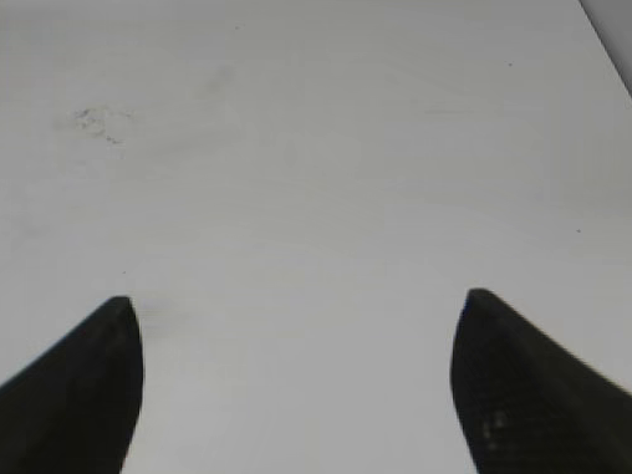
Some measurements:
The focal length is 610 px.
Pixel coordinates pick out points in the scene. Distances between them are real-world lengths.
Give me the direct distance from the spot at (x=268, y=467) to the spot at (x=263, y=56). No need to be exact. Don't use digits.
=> thirty-three centimetres
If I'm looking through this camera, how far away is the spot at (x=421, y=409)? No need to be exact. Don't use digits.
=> thirty-four centimetres
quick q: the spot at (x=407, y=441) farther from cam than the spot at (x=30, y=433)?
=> yes
